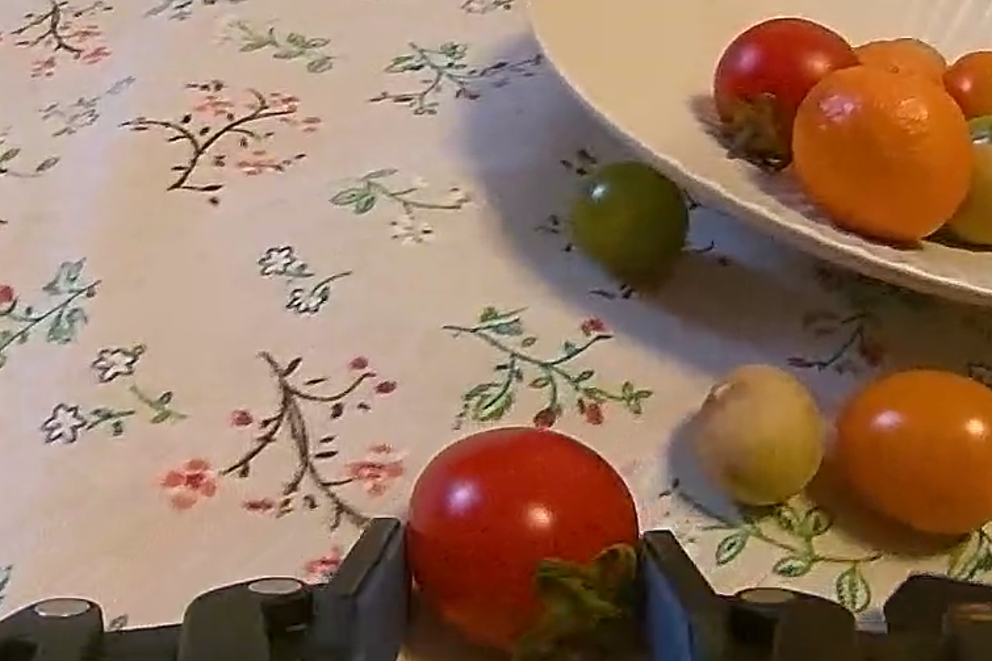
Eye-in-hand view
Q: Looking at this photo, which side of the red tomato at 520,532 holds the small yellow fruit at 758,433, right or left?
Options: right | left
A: right
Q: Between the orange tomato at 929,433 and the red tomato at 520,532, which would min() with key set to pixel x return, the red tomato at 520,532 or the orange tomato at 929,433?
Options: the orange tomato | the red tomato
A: the red tomato
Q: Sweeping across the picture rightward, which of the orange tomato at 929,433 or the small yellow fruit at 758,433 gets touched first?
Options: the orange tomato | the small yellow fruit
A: the small yellow fruit
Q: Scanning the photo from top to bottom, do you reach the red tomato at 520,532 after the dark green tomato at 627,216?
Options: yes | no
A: yes
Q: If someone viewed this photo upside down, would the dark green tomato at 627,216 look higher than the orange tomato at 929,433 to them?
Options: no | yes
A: no
